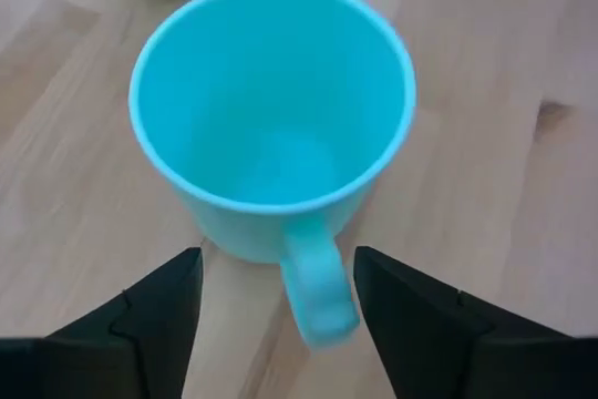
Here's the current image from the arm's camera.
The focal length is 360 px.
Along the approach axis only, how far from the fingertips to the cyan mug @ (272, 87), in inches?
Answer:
approx. 2.4 in
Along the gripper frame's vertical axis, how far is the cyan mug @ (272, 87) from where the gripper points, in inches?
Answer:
up by 2.0 in
